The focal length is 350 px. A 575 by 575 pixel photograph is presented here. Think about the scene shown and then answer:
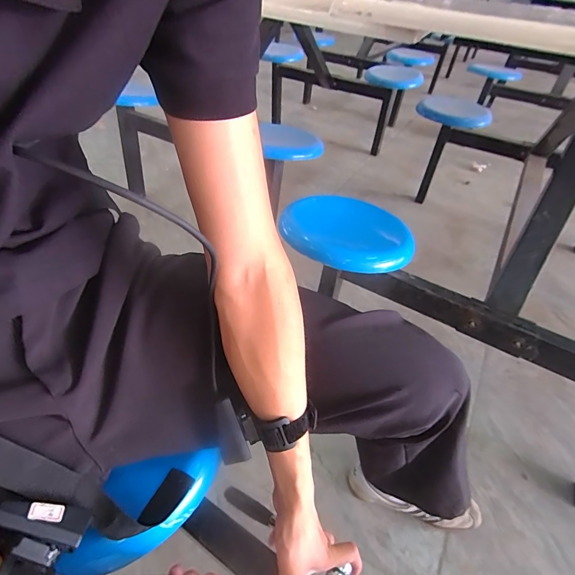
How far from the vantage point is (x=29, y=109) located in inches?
6.91

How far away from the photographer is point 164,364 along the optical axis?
351 millimetres

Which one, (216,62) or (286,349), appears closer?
(216,62)

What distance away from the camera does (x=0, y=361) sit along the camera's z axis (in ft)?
0.923

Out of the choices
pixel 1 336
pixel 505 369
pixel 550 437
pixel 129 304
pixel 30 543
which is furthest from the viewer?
pixel 505 369

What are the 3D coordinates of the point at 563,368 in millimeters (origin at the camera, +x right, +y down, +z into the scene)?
(516, 154, 664)

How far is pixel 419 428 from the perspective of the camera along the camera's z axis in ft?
1.248

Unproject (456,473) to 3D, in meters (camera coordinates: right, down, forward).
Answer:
(0.247, 0.273, 0.509)

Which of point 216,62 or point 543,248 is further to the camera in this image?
point 543,248

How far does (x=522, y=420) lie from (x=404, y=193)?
1.169 m

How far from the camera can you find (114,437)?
32.6 cm

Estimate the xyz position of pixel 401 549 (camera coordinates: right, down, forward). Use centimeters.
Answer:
(22.8, 52.6, 68.6)

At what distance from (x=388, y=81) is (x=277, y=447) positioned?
2.023 m

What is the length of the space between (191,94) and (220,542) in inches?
17.69

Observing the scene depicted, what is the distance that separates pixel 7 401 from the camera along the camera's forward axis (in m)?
0.274

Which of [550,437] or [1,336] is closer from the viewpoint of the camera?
[1,336]

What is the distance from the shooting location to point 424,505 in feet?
1.939

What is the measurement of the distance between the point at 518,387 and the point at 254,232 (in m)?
1.017

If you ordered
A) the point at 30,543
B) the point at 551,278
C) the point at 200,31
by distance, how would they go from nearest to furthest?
1. the point at 200,31
2. the point at 30,543
3. the point at 551,278

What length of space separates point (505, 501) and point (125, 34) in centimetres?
102.1

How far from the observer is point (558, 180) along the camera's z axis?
74.8cm

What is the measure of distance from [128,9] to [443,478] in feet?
2.073

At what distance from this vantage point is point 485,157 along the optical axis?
6.962 feet
